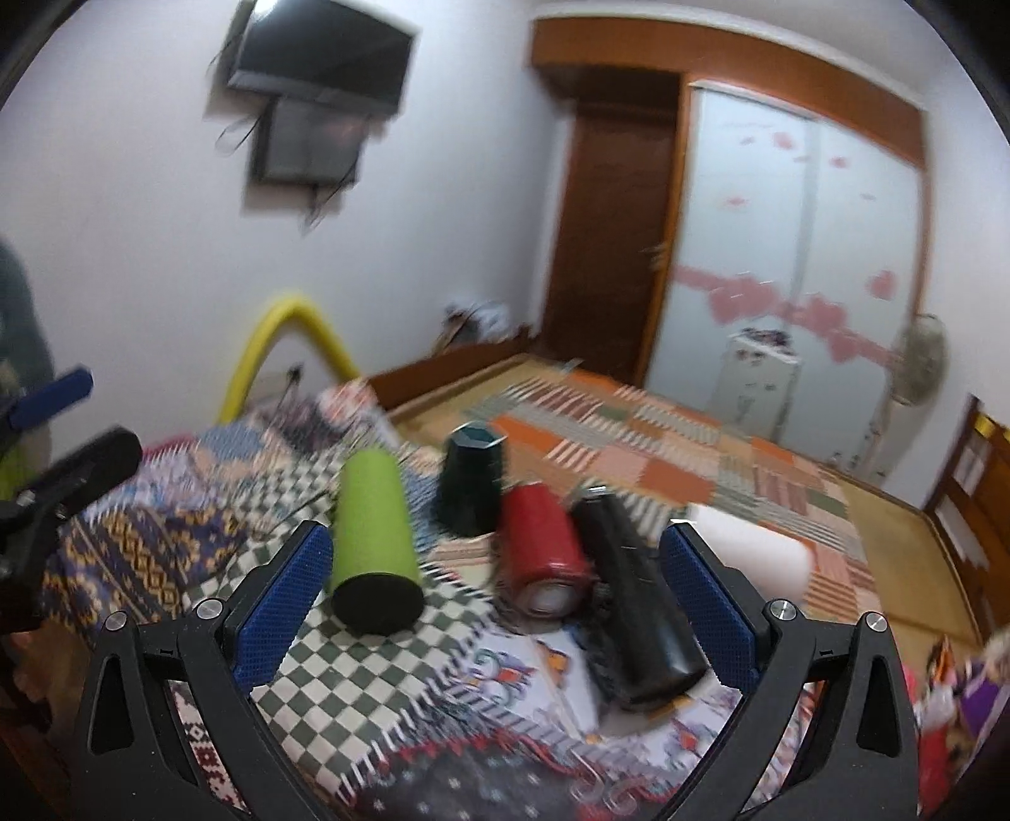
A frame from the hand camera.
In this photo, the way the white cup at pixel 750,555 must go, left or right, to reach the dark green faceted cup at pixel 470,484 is left.
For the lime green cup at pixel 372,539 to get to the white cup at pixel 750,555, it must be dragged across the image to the right.
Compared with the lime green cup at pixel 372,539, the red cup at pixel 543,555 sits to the right in the photo.
